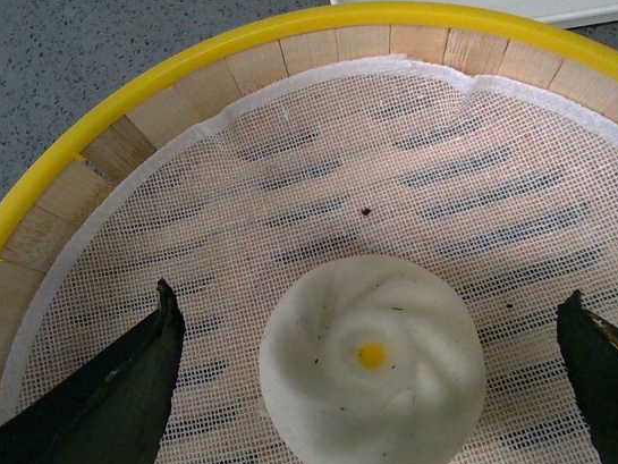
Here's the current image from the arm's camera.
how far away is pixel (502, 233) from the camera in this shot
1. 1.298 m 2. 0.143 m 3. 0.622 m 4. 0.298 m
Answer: 2
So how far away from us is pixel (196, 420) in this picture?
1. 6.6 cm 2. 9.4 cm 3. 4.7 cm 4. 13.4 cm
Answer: 4
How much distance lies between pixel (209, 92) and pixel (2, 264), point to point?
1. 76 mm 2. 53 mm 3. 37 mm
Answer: 1
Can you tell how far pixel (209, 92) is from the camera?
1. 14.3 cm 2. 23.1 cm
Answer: 1
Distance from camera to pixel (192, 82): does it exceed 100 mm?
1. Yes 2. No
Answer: 1
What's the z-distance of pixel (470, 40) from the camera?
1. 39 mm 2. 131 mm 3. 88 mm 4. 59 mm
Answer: 2
